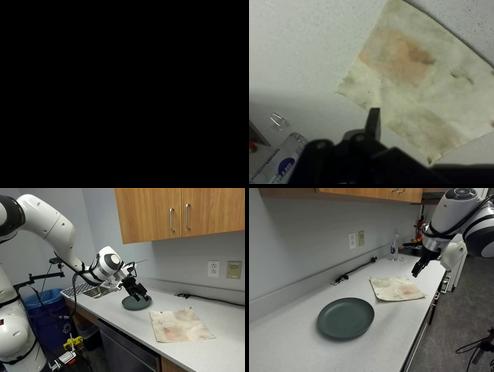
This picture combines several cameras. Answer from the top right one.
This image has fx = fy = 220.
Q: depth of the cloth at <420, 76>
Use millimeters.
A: 396mm
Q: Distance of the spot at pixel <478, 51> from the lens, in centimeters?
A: 31.8cm
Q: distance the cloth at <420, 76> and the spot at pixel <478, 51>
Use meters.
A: 0.112m
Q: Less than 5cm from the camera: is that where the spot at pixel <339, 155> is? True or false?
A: false
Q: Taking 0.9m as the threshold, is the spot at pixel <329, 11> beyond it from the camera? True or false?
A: false
